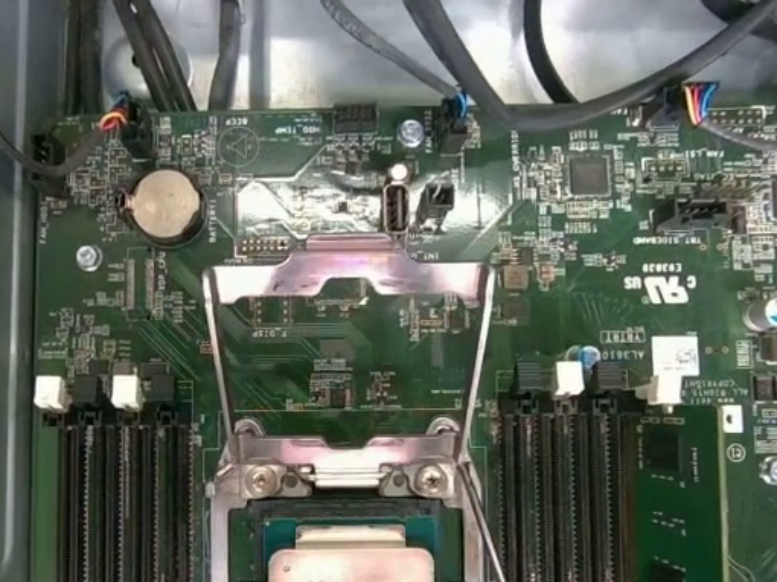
The true width of the coin battery seen at (x=165, y=204) is 2.2 centimetres.
The z-distance from the camera to the cpu cover seen at (x=349, y=276) is 17.4 centimetres.
